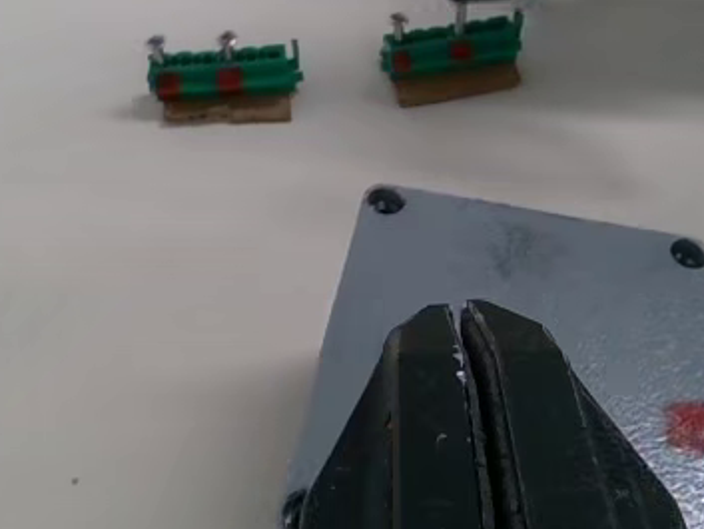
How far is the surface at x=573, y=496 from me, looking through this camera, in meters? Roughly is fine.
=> 0.06 meters
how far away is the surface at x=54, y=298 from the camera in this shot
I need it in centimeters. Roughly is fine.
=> 21 centimeters
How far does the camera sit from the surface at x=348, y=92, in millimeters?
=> 268 millimeters
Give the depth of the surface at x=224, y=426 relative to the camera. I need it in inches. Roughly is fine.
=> 7 inches
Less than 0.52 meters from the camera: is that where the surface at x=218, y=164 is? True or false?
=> true
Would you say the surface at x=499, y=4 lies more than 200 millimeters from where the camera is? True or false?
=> true
